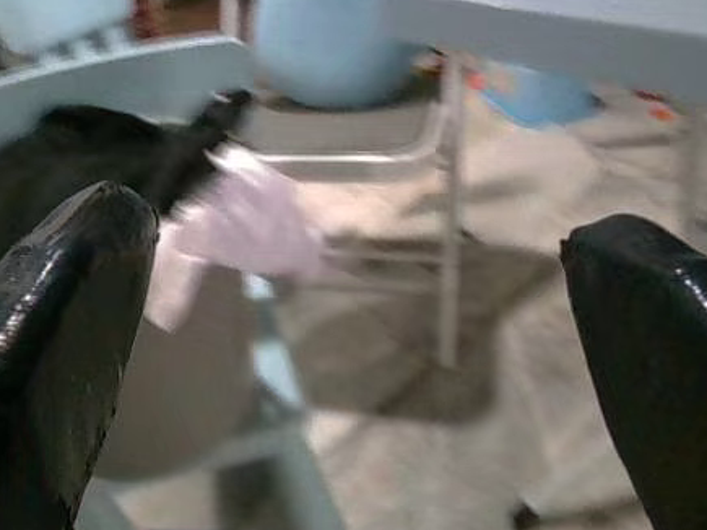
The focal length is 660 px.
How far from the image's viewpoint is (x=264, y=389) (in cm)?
80.9

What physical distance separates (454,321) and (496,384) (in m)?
0.123

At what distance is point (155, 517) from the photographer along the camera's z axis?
0.983m

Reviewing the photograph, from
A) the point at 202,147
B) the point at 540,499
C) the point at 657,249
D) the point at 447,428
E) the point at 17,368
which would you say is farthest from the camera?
the point at 447,428

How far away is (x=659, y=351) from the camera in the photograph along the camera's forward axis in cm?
8.1

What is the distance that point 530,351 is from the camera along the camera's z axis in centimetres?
118.8

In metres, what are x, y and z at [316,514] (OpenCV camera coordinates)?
(-0.049, 0.318, 0.869)

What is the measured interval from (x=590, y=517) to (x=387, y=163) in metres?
0.557

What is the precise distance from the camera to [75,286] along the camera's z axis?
7.0 centimetres

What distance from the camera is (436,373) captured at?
1169 mm

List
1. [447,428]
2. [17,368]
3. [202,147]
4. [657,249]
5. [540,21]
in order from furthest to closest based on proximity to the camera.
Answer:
[447,428] → [202,147] → [540,21] → [657,249] → [17,368]

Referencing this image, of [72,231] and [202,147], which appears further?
[202,147]

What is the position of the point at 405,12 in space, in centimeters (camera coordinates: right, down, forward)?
(4.1, -19.8, 50.7)

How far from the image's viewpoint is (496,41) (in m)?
0.466

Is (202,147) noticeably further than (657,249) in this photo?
Yes

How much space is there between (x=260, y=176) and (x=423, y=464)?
0.614m

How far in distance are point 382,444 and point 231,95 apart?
0.615 meters

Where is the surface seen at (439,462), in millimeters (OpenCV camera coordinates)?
(127, 296, 1030)

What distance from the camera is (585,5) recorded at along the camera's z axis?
1.407 feet

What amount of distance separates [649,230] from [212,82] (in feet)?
2.577

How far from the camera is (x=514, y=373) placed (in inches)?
45.48

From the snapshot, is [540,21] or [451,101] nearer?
[540,21]

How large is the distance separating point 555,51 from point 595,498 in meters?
0.733
